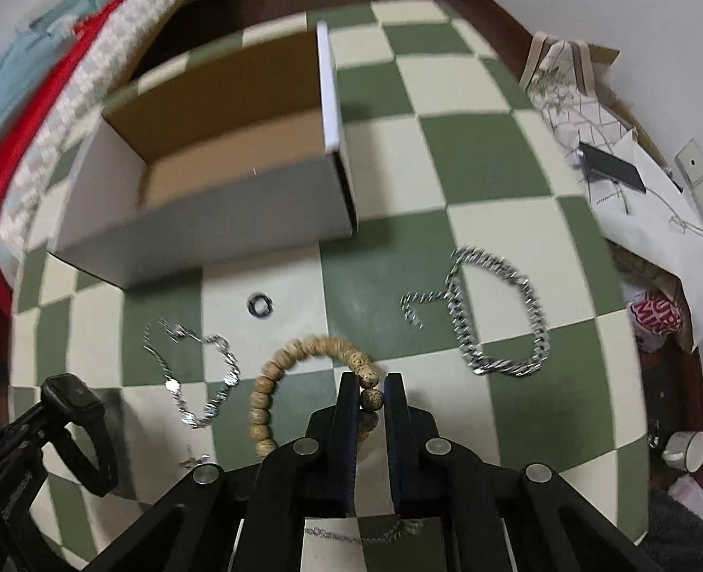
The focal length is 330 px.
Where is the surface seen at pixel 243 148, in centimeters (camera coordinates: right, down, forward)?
(-8.1, -10.2, 21.7)

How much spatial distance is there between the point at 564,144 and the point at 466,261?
0.512 m

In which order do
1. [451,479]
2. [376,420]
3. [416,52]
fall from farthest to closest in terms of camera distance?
1. [416,52]
2. [376,420]
3. [451,479]

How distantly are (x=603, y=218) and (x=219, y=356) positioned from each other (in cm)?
55.5

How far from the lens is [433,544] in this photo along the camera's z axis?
4.95 inches

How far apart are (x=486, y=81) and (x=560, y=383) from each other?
9.24 inches

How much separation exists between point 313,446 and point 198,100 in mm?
237

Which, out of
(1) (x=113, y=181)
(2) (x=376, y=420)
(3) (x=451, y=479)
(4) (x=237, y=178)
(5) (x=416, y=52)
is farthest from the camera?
(5) (x=416, y=52)

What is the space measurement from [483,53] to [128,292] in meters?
0.359

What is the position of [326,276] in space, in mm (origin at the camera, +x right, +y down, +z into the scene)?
(-14, -5, 178)

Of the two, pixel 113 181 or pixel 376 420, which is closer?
pixel 376 420

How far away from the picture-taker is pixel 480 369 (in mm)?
151

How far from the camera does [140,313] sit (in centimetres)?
19.0

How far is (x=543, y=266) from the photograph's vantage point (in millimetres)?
163

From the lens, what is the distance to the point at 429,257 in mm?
174

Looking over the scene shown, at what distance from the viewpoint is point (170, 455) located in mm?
158

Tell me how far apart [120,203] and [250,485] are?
0.234 metres

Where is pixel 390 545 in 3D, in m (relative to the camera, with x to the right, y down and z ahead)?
(0.018, 0.135, 0.129)

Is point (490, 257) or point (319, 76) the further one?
point (319, 76)

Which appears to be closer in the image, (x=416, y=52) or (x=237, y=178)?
(x=237, y=178)

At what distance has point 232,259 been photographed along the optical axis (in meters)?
0.190

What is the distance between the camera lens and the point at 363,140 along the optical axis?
205 mm

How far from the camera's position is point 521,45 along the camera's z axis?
82.6cm
